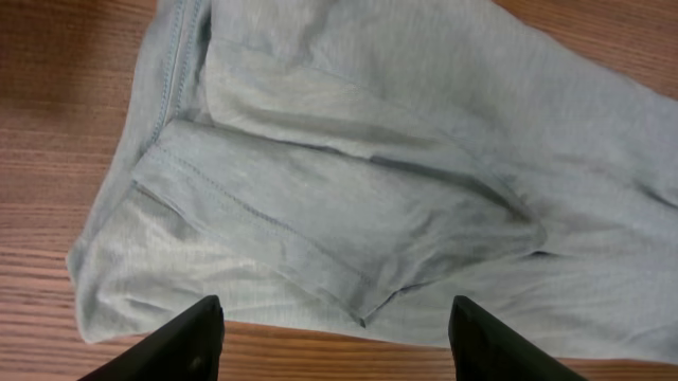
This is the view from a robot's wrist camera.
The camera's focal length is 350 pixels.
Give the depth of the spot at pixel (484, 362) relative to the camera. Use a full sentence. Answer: Along the camera's viewing axis, the spot at pixel (484, 362) is 7.5 cm out.
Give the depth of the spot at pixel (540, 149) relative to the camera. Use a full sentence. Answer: Along the camera's viewing axis, the spot at pixel (540, 149) is 21.7 cm out.
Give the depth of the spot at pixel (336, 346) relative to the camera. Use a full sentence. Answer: Along the camera's viewing axis, the spot at pixel (336, 346) is 23.1 cm out.
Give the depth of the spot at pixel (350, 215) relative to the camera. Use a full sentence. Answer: Along the camera's viewing axis, the spot at pixel (350, 215) is 20.5 cm out.
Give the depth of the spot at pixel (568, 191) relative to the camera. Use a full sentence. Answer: Along the camera's viewing axis, the spot at pixel (568, 191) is 23.1 cm out.
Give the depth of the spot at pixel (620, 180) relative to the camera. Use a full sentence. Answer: Along the camera's viewing axis, the spot at pixel (620, 180) is 23.7 cm out.
